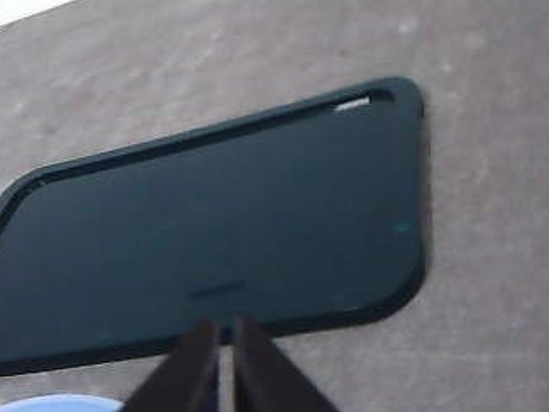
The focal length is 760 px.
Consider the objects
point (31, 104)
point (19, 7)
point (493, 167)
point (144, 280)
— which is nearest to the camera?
point (493, 167)

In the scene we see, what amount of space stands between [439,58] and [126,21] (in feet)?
1.166

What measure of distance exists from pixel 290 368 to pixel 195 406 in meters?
0.017

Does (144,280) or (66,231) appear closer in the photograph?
(144,280)

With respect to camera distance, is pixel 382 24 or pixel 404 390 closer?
pixel 404 390

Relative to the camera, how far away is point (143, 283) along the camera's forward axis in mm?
356

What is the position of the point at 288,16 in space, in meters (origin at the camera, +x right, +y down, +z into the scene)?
(0.010, -0.136, 0.543)

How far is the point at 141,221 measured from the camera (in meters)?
0.396

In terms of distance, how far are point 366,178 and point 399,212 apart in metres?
0.034

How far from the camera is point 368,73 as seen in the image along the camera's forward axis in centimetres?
43.4

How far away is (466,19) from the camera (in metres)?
0.440

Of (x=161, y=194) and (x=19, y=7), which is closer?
(x=161, y=194)

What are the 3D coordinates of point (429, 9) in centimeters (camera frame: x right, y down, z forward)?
(9.4, -11.9, 46.6)

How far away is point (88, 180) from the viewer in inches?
17.88

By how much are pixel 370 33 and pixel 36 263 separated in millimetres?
241

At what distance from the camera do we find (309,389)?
10.0 cm

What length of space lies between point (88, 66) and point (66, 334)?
331 mm

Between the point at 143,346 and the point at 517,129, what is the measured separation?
0.620 ft

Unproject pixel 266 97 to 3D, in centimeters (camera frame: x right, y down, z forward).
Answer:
(-0.4, -6.5, 45.8)

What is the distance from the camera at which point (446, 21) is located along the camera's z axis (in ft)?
1.466

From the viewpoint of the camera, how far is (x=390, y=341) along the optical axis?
284 mm

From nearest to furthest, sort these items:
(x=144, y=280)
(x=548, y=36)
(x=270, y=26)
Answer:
(x=144, y=280), (x=548, y=36), (x=270, y=26)

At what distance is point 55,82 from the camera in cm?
62.9
